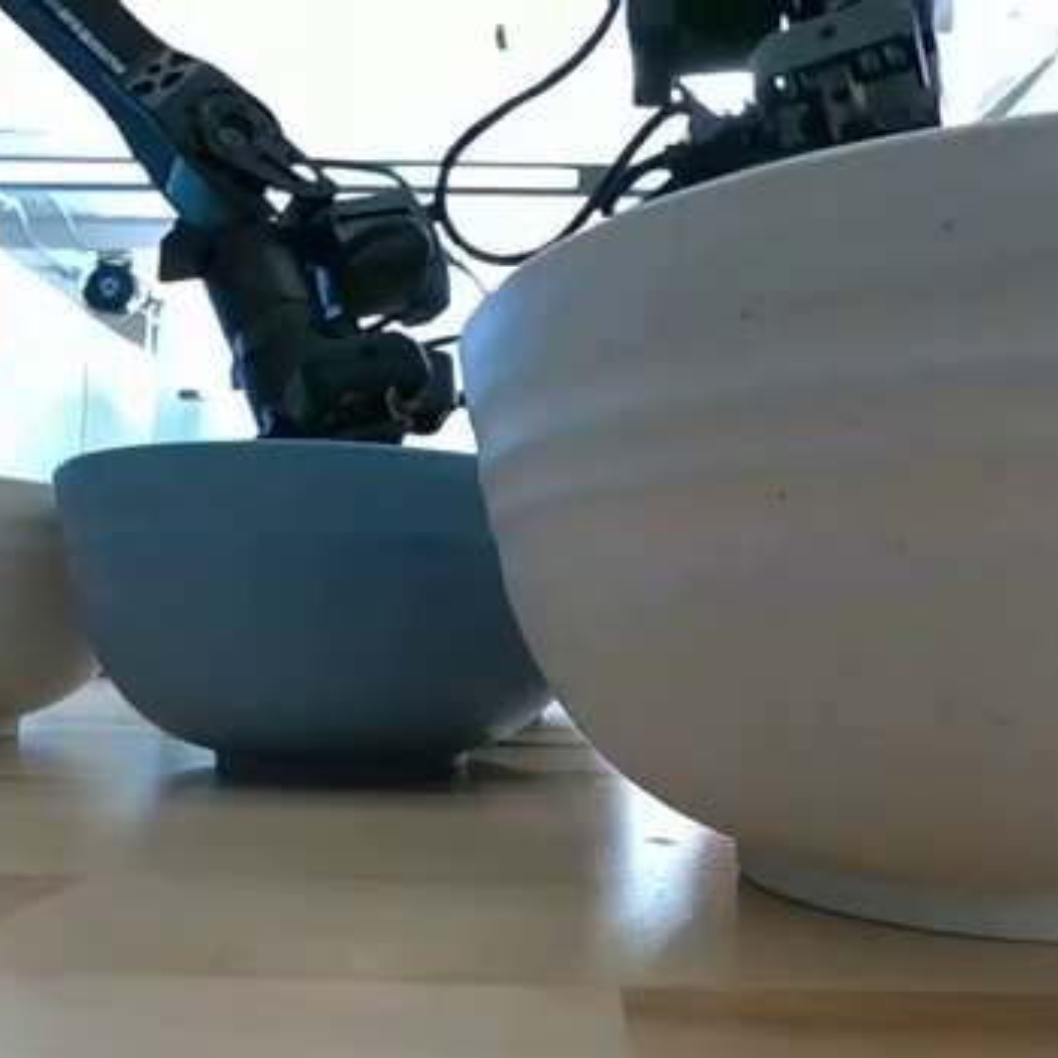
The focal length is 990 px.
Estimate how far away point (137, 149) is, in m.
0.53
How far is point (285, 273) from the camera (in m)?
0.52
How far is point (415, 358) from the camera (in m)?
0.46
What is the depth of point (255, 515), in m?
0.56
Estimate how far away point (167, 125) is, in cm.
49.6
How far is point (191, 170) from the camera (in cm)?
50.7
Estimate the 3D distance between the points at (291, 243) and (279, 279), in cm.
3.0
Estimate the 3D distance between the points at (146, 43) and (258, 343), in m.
0.16
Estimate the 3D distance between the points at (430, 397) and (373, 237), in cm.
9.6
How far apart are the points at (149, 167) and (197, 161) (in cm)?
5.3
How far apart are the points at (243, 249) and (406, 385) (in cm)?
12.3
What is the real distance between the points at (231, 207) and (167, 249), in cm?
4.4
